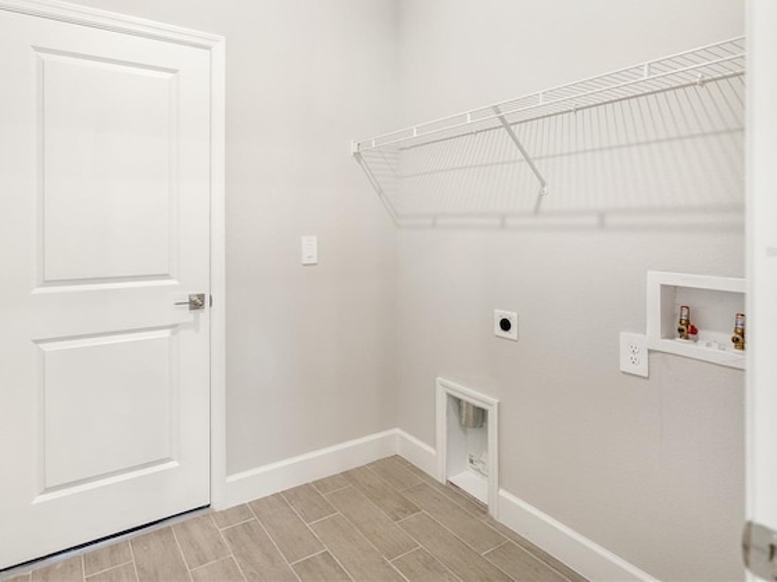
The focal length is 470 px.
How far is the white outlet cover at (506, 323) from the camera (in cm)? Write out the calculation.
Endpoints: (505, 310), (505, 338)
True span: about 12.2 cm
Span in the image = 338 - 310 = 28 px
Distance from the camera = focal length * true span / span in the image = 470 * 12.2 / 28 = 204.8 cm
